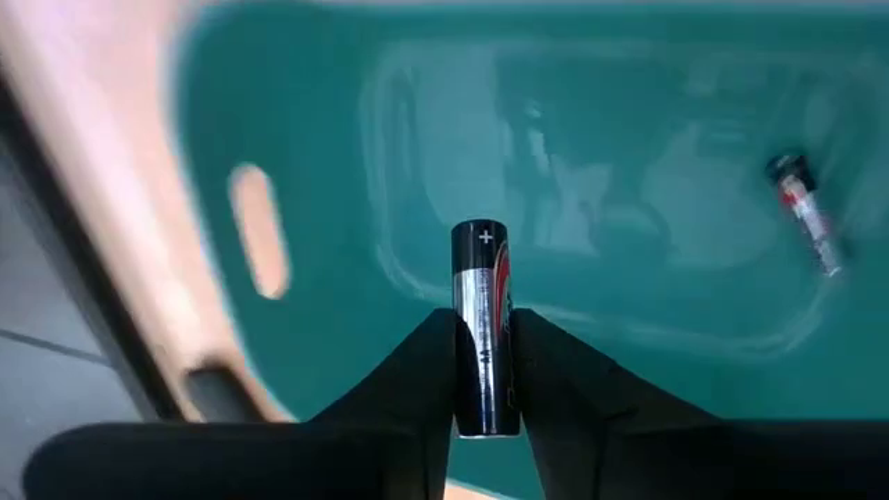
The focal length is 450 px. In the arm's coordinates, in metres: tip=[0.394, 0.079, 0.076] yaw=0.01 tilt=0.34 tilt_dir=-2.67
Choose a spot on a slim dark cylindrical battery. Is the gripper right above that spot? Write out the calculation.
Slim dark cylindrical battery: pixel (486, 410)
Going straight down, the gripper lands at: (489, 332)
Offset right in the picture ≈ 0.006 m
Offset up in the picture ≈ 0.000 m
Picture right, in the arm's axes = (cos(yaw), sin(yaw)) = (cos(0.01), sin(0.01)) = (1.000, 0.010)
Picture up, in the arm's axes = (-sin(yaw), cos(yaw)) = (-0.010, 1.000)
Move = offset right × picture right + offset up × picture up = 0.006 × (1.000, 0.010) + 0.000 × (-0.010, 1.000) = (0.006, 0.000) m
New position = tip + move = (0.394, 0.079) + (0.006, 0.000) = (0.400, 0.079) m
Distance to move = √(0.006² + 0.000²) = 0.006 m
Lined up (within 0.02 m)? 0.006 < 0.02, so yes
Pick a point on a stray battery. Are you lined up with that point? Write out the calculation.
Stray battery: pixel (792, 178)
Going straight down, the gripper lands at: (489, 332)
Offset right in the picture ≈ 0.080 m
Offset up in the picture ≈ 0.022 m
Picture right, in the arm's axes = (cos(yaw), sin(yaw)) = (cos(0.01), sin(0.01)) = (1.000, 0.010)
Picture up, in the arm's axes = (-sin(yaw), cos(yaw)) = (-0.010, 1.000)
Move = offset right × picture right + offset up × picture up = 0.080 × (1.000, 0.010) + 0.022 × (-0.010, 1.000) = (0.080, 0.023) m
New position = tip + move = (0.394, 0.079) + (0.080, 0.023) = (0.474, 0.102) m
Distance to move = √(0.080² + 0.023²) = 0.083 m
Lined up (within 0.02 m)? 0.083 ≥ 0.02, so no
